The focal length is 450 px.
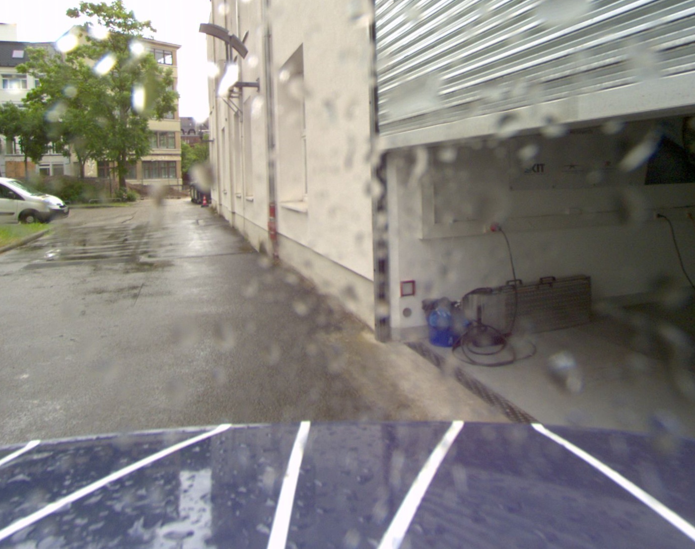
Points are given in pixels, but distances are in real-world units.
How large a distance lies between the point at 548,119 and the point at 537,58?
281 mm

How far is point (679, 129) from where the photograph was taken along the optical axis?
4.97ft

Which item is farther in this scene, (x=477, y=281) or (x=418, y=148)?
(x=477, y=281)

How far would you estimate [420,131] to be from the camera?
2.99m

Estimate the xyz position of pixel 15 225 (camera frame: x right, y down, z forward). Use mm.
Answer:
(-11255, -1611, 14242)

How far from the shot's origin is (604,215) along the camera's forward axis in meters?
4.75

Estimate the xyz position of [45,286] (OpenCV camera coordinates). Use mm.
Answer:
(-5061, 208, 7266)

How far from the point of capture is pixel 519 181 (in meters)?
4.31

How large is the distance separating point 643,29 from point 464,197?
2.66m

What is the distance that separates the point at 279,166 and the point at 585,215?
469 cm

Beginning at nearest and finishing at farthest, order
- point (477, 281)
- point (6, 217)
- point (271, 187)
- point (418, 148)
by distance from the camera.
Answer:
point (418, 148)
point (477, 281)
point (271, 187)
point (6, 217)

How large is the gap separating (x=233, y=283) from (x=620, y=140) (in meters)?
6.31

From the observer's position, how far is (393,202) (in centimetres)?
393

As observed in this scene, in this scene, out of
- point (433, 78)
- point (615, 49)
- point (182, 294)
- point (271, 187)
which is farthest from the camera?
point (271, 187)

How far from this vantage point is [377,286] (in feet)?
13.1

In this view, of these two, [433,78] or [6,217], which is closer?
[433,78]

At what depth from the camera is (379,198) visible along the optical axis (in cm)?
391

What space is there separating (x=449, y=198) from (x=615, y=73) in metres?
2.44

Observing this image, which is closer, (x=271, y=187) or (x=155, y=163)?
(x=271, y=187)

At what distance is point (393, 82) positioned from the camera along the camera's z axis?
128 inches

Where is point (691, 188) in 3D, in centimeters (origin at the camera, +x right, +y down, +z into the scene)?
(364, -95, 510)

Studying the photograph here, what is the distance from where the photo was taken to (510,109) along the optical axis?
222cm

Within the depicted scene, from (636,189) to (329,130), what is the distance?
3198mm
